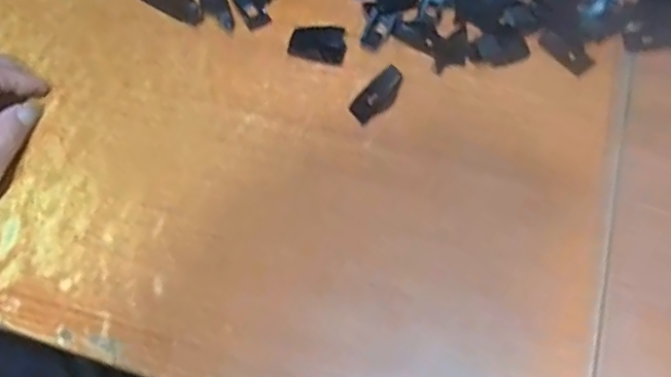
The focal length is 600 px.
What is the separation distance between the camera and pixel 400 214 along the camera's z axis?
1.208 feet

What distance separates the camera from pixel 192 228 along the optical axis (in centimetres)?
37.4

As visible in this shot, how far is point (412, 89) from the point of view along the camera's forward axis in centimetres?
41.7

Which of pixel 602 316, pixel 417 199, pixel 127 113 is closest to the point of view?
pixel 602 316

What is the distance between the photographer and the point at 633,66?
1.383 feet

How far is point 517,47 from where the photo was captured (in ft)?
1.406

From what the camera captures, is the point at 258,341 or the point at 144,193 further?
the point at 144,193

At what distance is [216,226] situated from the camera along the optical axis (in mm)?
374

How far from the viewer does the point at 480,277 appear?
0.346 meters

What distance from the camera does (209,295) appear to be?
1.157 ft

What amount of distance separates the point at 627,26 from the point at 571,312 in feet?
0.740

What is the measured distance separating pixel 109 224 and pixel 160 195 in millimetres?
36

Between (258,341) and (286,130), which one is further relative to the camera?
(286,130)

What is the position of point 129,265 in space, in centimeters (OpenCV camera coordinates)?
(-12.6, 4.7, 36.6)

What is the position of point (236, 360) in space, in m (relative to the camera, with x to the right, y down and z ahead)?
(-0.056, 0.096, 0.335)

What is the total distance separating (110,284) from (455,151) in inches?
9.08

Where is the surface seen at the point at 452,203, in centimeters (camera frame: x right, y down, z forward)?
(7.2, 0.9, 37.0)

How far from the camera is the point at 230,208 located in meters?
0.378

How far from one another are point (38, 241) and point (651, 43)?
1.447ft

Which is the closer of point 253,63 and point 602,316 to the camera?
point 602,316

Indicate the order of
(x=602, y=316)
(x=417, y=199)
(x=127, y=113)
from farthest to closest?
(x=127, y=113) > (x=417, y=199) > (x=602, y=316)

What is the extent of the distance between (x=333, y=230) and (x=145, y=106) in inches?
6.61

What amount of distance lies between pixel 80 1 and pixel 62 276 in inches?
9.29
